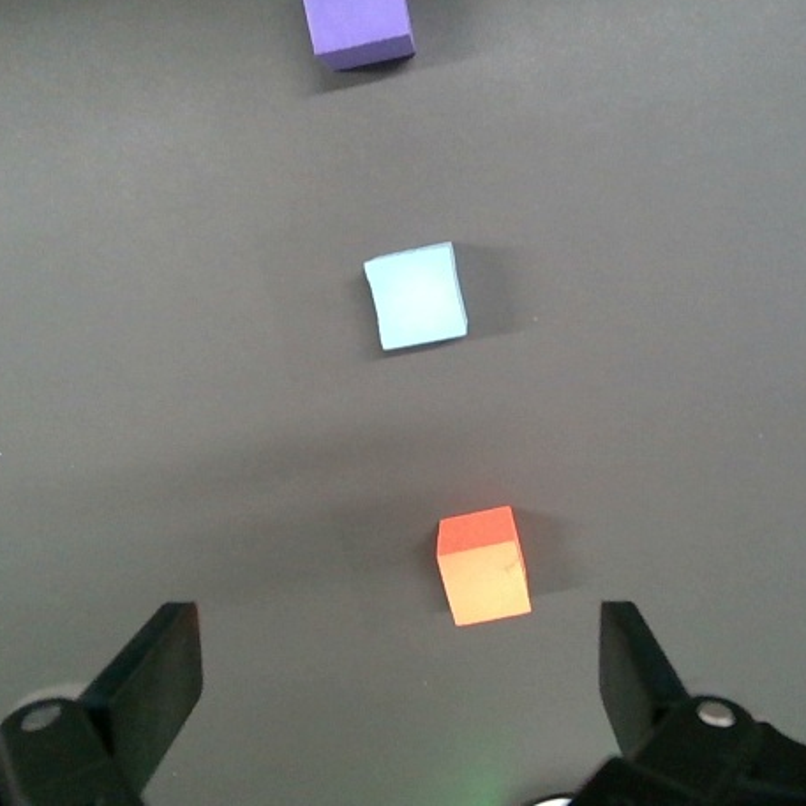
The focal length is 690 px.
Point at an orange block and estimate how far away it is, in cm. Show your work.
Location: (480, 545)
Edge pixels: (471, 513), (493, 620)
Apparent span = √((493 - 471)² + (620 - 513)²) = 109 px
Real span ≈ 8.5 cm
Depth = focal length · real span / apparent span = 690 · 8.5 / 109 = 53.8 cm
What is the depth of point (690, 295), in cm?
51.3
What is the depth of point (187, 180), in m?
0.51
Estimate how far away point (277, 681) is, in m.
0.62
